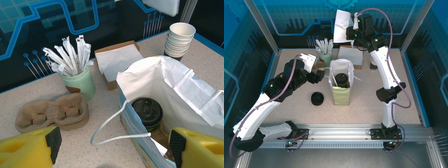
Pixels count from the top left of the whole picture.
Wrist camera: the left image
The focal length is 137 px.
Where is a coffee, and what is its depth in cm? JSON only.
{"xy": [147, 111], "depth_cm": 36.1}
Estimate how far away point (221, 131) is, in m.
0.236
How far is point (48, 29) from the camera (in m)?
0.526
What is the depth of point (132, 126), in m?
0.272
